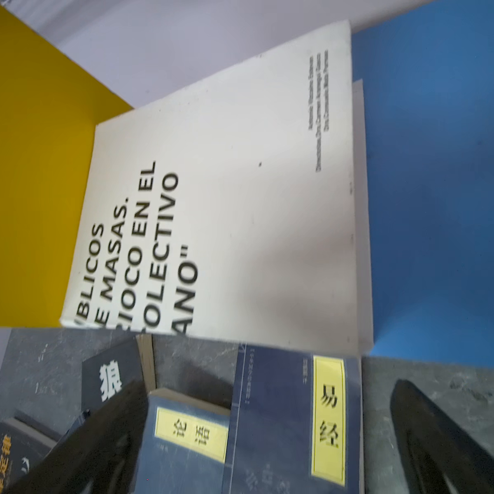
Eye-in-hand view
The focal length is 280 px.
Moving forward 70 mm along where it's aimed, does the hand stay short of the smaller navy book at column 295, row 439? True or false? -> true
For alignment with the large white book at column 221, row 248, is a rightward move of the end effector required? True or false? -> false
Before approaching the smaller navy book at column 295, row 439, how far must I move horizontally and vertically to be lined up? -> 27 mm right; 188 mm down
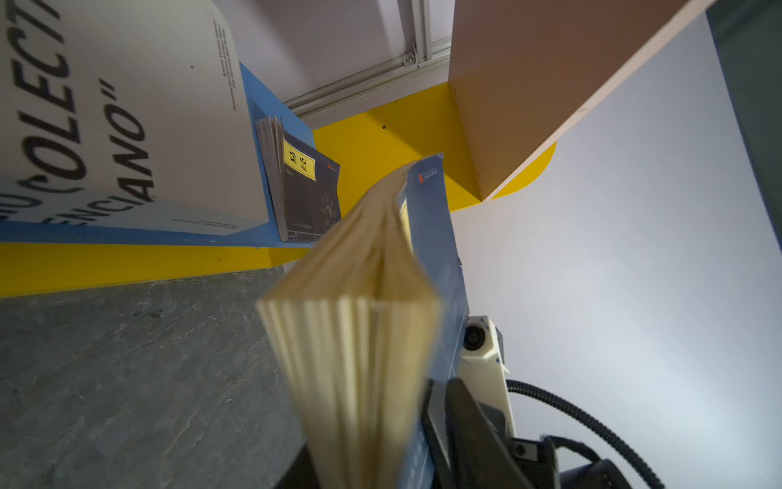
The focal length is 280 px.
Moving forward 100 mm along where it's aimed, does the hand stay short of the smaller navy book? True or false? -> true
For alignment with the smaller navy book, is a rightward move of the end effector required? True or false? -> false
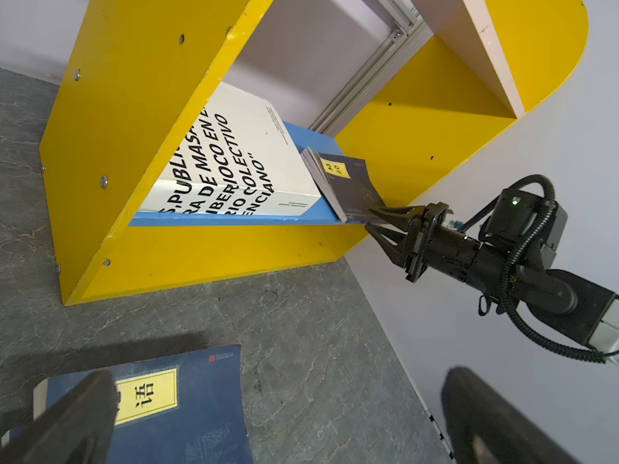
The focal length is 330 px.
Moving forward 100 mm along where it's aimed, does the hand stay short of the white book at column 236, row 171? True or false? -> true
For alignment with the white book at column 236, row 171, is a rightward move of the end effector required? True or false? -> false
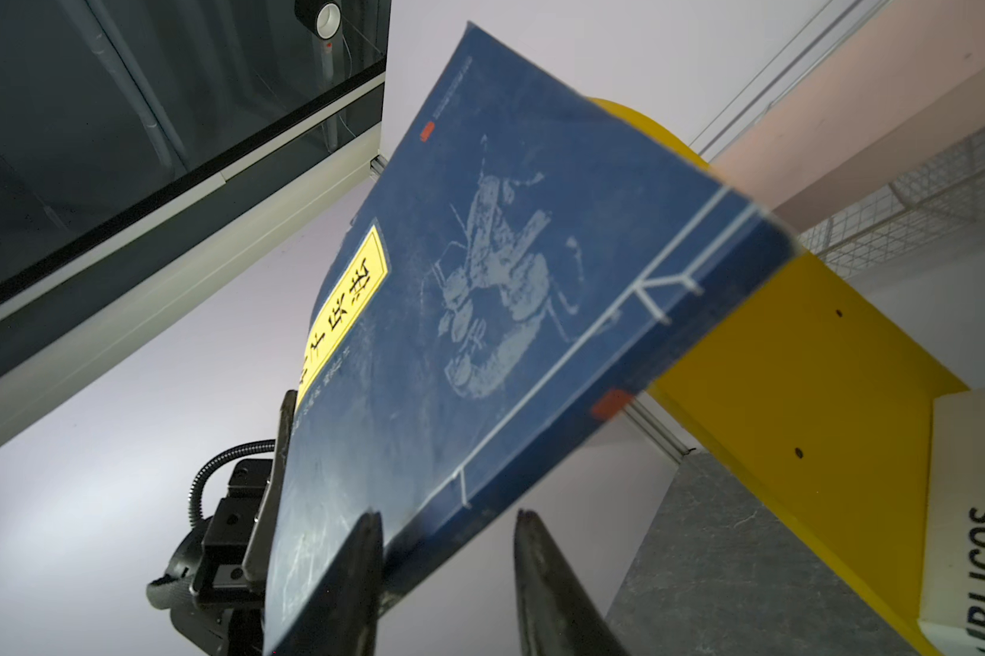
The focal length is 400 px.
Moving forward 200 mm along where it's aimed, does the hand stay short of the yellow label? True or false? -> false
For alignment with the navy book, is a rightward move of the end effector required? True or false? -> true
